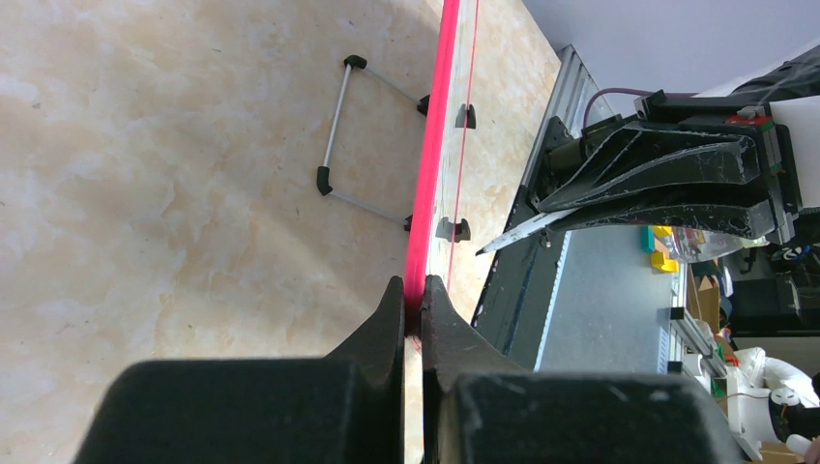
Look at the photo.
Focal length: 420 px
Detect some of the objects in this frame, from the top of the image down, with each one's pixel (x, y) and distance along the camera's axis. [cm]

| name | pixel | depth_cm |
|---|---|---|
| yellow plastic block | [658, 259] | 84.8 |
| cardboard box | [703, 301] | 103.1 |
| white plastic bag | [751, 362] | 94.6 |

